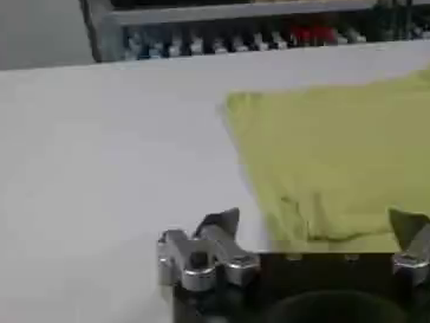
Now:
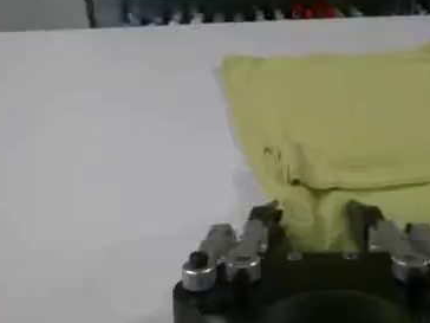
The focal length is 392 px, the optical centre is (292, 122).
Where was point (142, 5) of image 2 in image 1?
[142, 30]
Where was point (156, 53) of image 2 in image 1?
[160, 87]
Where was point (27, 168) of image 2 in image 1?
[42, 210]
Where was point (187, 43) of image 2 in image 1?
[190, 75]
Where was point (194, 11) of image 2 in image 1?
[194, 35]
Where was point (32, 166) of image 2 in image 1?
[46, 207]
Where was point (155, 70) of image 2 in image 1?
[160, 104]
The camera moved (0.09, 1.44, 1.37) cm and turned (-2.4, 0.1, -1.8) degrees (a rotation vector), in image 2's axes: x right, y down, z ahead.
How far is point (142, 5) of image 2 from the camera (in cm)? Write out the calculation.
Match in image 1: (142, 30)
Lens distortion: small
Without the rotation = (142, 30) rotated by (2.4, -0.1, 1.8) degrees = (143, 8)
Disparity in y = 8 - 5 = 3 px, too small to triangulate
Depth ≈ 144.6 cm
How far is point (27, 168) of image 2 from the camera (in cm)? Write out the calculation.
Match in image 1: (42, 210)
Lens distortion: small
Without the rotation = (42, 210) rotated by (2.4, -0.1, 1.8) degrees = (41, 185)
Disparity in y = 185 - 168 = 17 px
Pixels from centre = 185 - 122 = 63 px
Depth = (focal length · move down - pixels from centre · move ahead) / disparity = (392 · 1.44 - 63 · 1.37) / 17 = (564.48 - 86.31) / 17 = 478.17 / 17 = 28.1 cm
